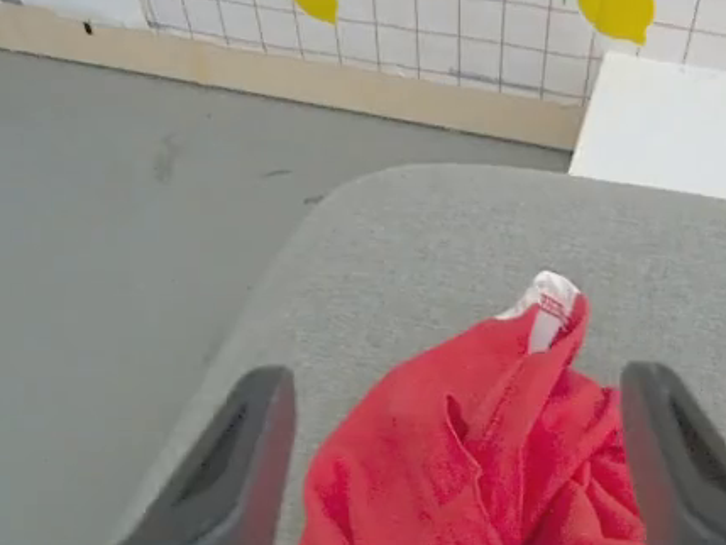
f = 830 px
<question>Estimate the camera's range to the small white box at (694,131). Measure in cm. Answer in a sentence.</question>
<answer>The small white box at (694,131) is at a depth of 78.5 cm.</answer>
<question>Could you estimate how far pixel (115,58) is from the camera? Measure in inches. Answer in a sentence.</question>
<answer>In camera coordinates, pixel (115,58) has a depth of 44.7 in.</answer>
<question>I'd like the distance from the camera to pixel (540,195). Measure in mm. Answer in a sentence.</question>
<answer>The camera sees pixel (540,195) at a depth of 430 mm.</answer>
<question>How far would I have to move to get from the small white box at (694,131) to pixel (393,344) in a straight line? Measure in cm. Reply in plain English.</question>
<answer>Straight-line distance, the small white box at (694,131) to pixel (393,344): 54.5 cm.</answer>
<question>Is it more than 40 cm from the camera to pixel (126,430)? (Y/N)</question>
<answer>Y</answer>
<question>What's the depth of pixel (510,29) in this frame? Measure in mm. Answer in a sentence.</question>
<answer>The distance between the lens and pixel (510,29) is 903 mm.</answer>
